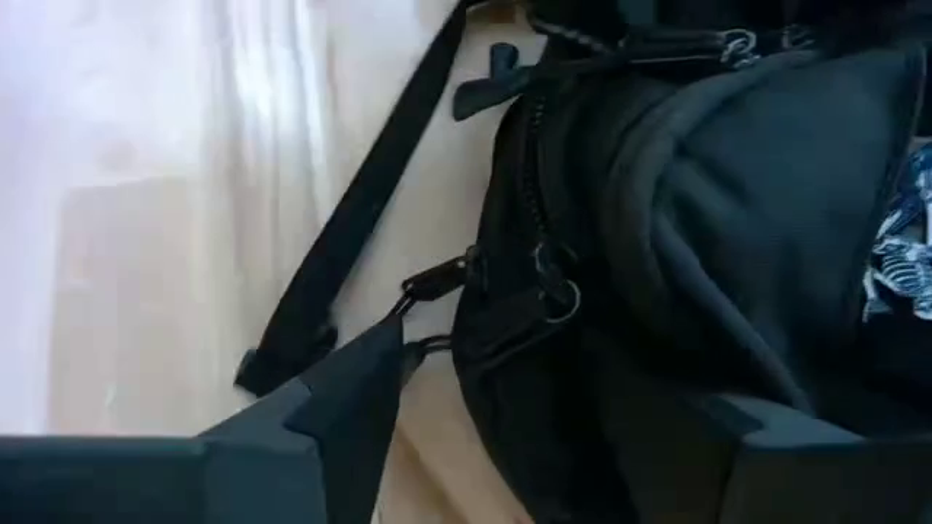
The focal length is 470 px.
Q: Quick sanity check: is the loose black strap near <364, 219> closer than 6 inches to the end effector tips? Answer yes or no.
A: Yes
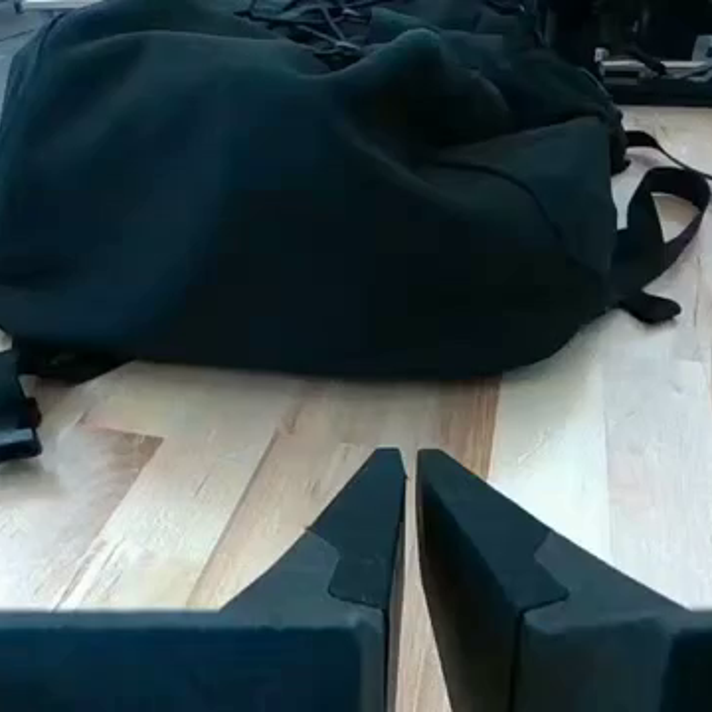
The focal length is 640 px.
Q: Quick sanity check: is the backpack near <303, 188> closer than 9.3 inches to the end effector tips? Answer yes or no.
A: Yes
